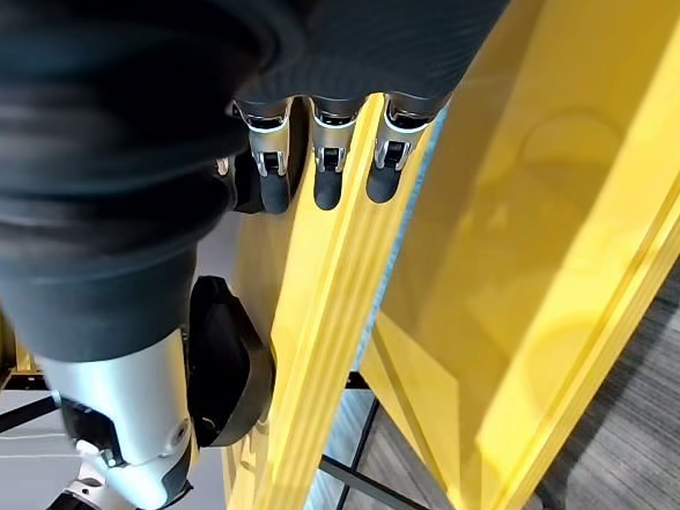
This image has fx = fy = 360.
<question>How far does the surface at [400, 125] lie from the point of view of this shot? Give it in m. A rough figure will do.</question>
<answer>0.12 m</answer>
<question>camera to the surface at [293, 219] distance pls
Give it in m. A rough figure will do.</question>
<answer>0.32 m</answer>
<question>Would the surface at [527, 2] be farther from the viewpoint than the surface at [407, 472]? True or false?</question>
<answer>false</answer>
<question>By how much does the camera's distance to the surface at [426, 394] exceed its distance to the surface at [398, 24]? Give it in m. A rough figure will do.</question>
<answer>0.51 m</answer>
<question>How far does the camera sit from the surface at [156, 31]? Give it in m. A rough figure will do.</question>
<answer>0.04 m</answer>
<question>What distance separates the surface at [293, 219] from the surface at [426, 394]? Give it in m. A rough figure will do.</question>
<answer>0.40 m</answer>
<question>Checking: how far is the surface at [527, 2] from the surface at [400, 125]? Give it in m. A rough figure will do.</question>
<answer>0.51 m</answer>
